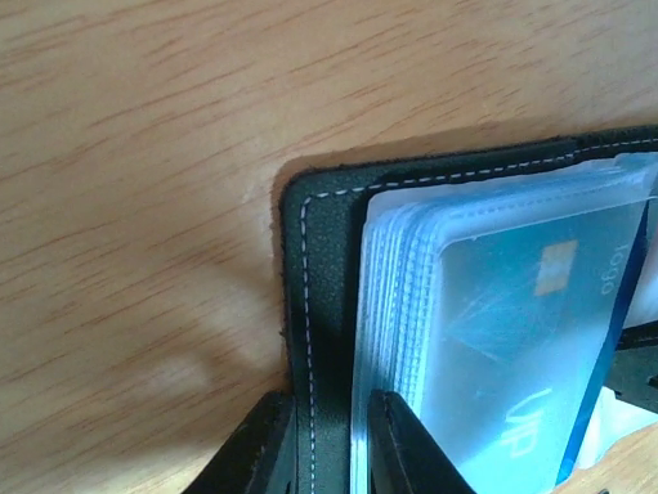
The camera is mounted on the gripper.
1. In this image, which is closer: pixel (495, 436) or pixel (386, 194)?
Pretty sure it's pixel (386, 194).
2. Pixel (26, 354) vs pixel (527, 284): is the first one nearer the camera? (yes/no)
yes
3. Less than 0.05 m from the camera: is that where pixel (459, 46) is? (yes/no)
no
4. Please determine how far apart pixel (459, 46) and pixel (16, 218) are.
I'd say 0.068 m.
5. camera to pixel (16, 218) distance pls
Approximately 0.062 m.
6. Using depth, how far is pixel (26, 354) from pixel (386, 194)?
Around 0.058 m, point to point.
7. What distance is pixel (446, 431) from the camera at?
The camera is 0.105 m from pixel (446, 431).
